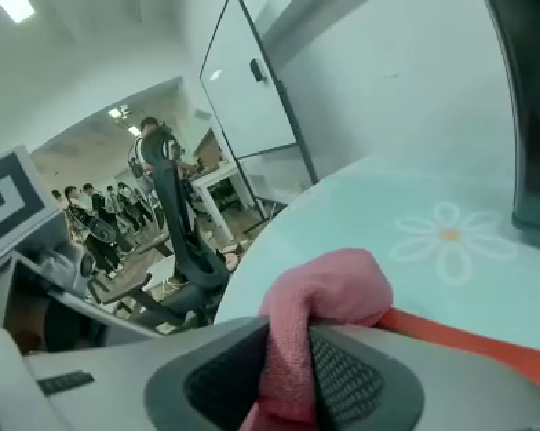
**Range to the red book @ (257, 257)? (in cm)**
can't see any red book

**So which is further, point (196, 90) or point (216, 382)?**
point (196, 90)

**Now determine: point (298, 346) or point (269, 41), which is farther from the camera?**
point (269, 41)

**Can you see the cloth?**
yes

